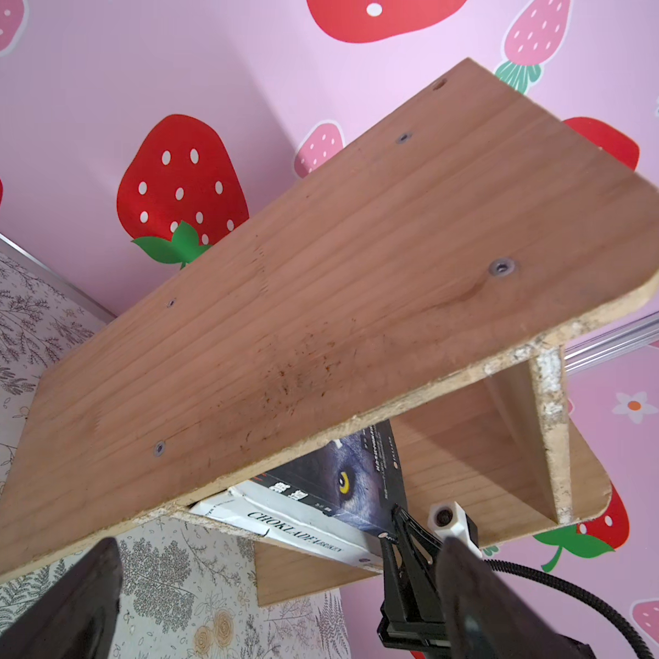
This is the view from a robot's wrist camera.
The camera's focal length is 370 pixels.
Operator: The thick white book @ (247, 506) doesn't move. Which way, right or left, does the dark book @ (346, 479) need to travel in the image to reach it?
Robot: left
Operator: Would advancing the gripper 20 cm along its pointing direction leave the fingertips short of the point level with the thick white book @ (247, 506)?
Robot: no
